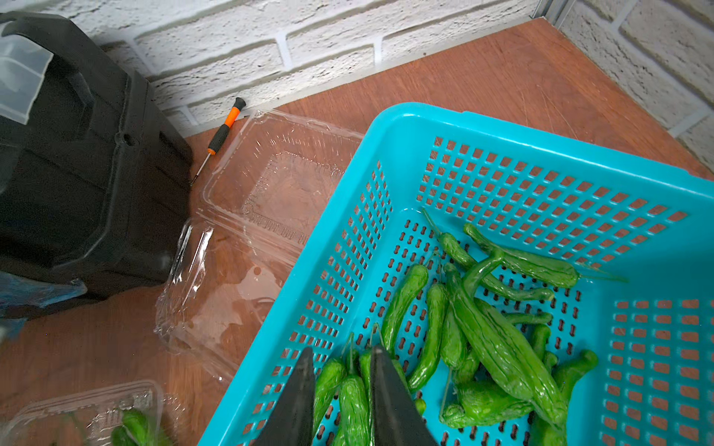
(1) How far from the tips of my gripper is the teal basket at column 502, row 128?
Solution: 178 mm, roughly.
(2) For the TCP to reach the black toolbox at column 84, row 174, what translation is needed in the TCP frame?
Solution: Approximately 204 mm left, 32 mm up and 122 mm forward.
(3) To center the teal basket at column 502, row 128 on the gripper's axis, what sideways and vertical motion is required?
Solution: The alignment correction needed for the teal basket at column 502, row 128 in the gripper frame is 108 mm right and 64 mm up.
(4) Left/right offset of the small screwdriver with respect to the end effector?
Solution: My estimate is 185 mm left.
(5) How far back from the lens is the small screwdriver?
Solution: Close to 355 mm.
